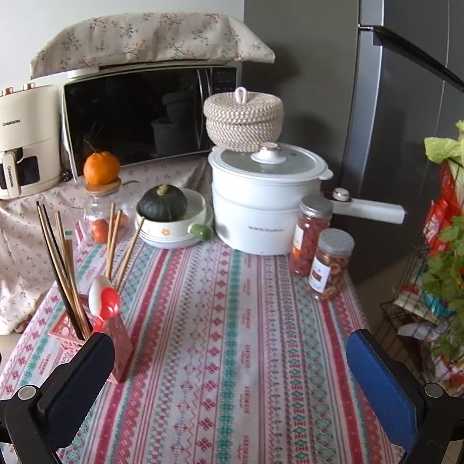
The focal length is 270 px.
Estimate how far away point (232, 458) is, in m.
0.247
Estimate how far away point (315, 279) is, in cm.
44.5
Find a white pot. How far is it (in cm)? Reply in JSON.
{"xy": [259, 190], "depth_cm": 45.7}
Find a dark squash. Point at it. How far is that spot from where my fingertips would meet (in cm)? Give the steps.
Where the fingertips would meet: pixel (234, 323), depth ≈ 12.9 cm
Dark squash: pixel (164, 203), depth ≈ 53.2 cm
Forward = object depth - fingertip depth = 53.2 - 12.9 = 40.3 cm
Right of the fingertips ≈ -13.9 cm
Down from the fingertips ≈ -12.9 cm
Total distance = √(forward² + right² + down²) = √(40.3² + (-13.9)² + (-12.9)²) = 44.5 cm
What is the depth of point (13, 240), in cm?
58.9
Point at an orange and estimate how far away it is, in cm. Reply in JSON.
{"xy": [102, 166], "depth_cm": 50.3}
